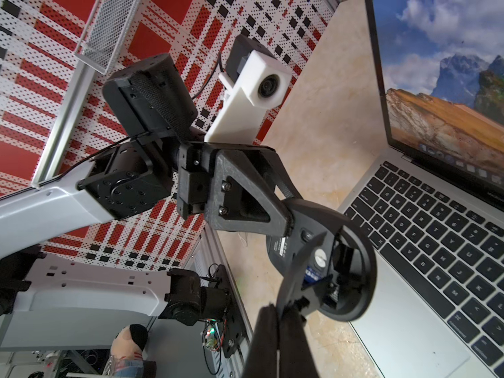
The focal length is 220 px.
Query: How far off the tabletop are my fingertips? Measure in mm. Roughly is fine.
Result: 236 millimeters
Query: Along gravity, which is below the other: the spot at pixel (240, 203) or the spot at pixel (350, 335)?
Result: the spot at pixel (350, 335)
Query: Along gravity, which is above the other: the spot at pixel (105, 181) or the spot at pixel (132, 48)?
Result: the spot at pixel (132, 48)
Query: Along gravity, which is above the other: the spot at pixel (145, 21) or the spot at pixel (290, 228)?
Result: the spot at pixel (145, 21)
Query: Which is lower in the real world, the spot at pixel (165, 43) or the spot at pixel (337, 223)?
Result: the spot at pixel (337, 223)
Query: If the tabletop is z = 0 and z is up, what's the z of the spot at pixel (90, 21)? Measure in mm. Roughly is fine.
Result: 439 millimeters
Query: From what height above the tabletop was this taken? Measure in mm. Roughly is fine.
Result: 310 millimeters
